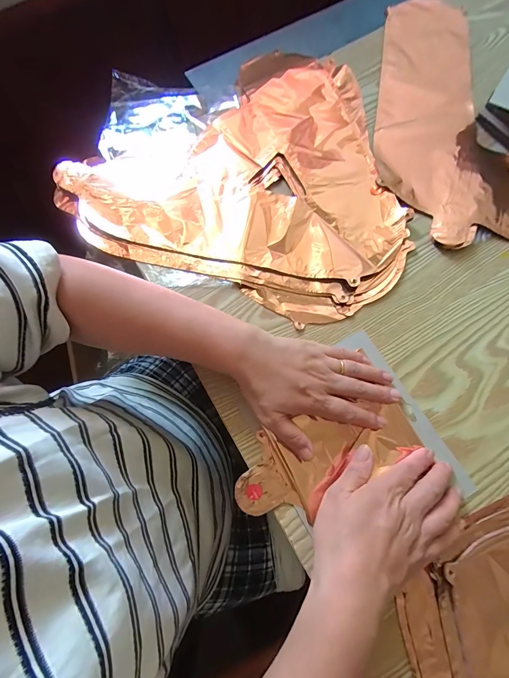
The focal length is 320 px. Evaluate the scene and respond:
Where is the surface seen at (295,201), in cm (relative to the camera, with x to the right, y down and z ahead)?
(5.1, -17.4, 39.9)

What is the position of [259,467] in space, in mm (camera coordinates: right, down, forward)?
(5, 129, 317)

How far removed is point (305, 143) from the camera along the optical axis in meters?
0.425

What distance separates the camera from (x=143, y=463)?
1.020 feet

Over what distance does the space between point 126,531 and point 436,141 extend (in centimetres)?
58.2

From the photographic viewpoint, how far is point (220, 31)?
0.819 meters

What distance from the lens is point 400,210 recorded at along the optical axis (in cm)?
38.9

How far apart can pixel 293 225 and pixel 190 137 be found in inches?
7.89

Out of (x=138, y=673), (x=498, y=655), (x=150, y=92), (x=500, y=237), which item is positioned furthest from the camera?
(x=150, y=92)

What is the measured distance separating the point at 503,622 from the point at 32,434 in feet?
1.374

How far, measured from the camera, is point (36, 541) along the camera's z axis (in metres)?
0.182

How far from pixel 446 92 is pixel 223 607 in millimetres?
819

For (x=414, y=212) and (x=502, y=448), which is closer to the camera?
(x=502, y=448)

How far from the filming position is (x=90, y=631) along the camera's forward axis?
18.8 centimetres

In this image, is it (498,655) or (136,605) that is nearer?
(136,605)

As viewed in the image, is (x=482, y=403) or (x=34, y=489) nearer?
(x=34, y=489)

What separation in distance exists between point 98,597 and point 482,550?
1.072ft

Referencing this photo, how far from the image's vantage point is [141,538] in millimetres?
277

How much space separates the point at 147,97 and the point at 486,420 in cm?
58.9

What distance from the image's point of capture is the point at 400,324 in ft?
1.185

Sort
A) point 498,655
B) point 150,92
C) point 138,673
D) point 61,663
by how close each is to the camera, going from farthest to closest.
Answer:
point 150,92 > point 498,655 > point 138,673 > point 61,663

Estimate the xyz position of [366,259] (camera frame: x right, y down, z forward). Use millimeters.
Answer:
(134, -95, 377)

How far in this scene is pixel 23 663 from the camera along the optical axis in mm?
161
